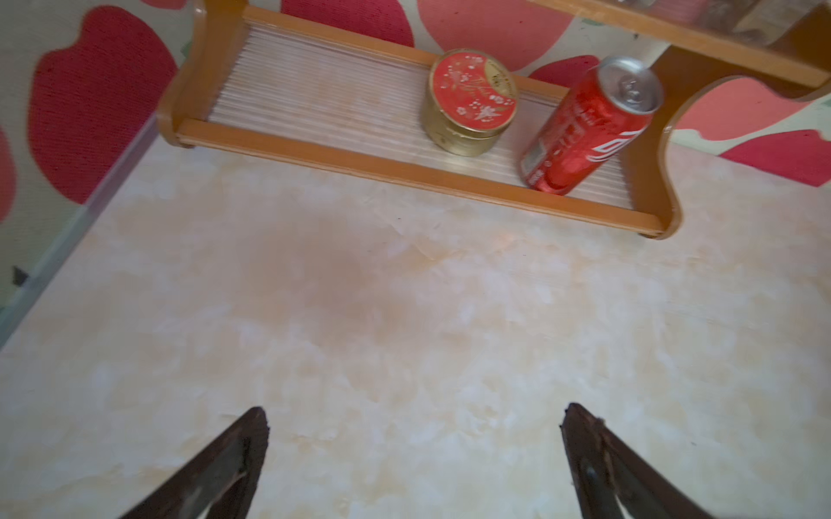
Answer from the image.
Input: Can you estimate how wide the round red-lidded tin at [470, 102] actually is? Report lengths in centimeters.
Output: I'd say 9.6 centimeters.
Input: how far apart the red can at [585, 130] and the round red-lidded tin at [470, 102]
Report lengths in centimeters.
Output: 11.1 centimeters
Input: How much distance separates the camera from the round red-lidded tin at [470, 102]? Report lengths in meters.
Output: Somewhere near 0.293 meters.
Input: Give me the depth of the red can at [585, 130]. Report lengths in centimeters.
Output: It's about 23.5 centimeters away.
